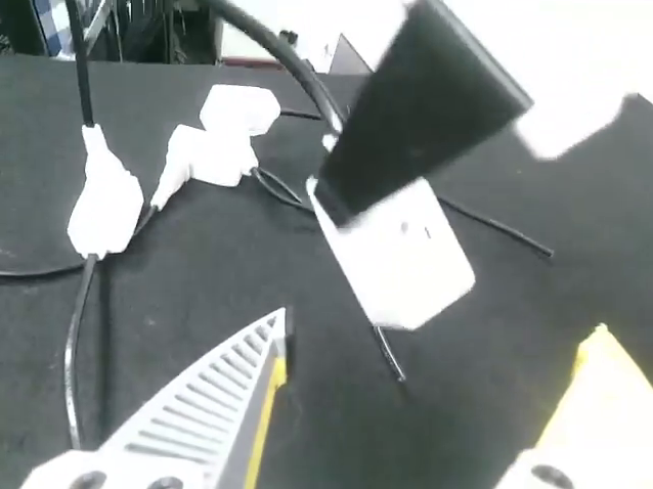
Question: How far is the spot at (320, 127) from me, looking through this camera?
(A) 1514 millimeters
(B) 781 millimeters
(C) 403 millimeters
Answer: (C)

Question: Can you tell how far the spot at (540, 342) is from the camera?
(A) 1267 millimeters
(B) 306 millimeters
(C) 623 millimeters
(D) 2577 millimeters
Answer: (B)

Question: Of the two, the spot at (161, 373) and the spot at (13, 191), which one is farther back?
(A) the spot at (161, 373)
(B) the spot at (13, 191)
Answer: (B)

